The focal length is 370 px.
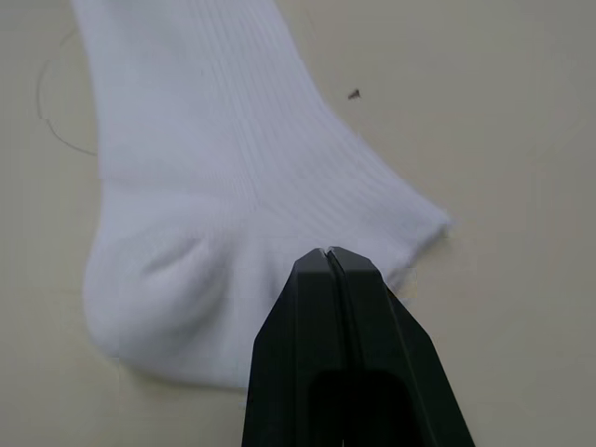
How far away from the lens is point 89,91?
121 mm

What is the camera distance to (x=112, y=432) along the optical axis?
79 mm

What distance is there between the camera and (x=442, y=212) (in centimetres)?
11.3

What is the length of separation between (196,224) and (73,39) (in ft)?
0.307

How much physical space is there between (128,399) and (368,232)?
0.074 metres

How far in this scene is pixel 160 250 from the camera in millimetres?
88

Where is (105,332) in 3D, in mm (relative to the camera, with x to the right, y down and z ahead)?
(-43, 25, 83)

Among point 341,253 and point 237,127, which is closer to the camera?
point 341,253

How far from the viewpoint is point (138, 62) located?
0.128 metres

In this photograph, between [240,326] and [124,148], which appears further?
[124,148]

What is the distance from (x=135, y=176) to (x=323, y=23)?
0.102m

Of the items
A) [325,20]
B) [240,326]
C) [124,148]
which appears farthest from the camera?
[325,20]

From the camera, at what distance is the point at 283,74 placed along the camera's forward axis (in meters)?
0.133

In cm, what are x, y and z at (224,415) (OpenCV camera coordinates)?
(-1.6, 4.4, 8.3)

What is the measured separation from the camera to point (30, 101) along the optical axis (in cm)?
11.7

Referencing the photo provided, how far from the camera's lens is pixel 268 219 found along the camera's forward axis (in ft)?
0.348

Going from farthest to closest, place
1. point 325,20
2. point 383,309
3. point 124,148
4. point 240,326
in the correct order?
point 325,20 > point 124,148 > point 240,326 > point 383,309

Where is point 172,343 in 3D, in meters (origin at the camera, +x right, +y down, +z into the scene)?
(-0.029, 0.028, 0.084)

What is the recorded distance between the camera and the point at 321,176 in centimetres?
11.3

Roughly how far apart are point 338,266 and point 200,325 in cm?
3.5

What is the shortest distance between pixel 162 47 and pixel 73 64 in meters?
0.031

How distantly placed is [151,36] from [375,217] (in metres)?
0.105

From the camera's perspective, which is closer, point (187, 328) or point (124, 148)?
point (187, 328)
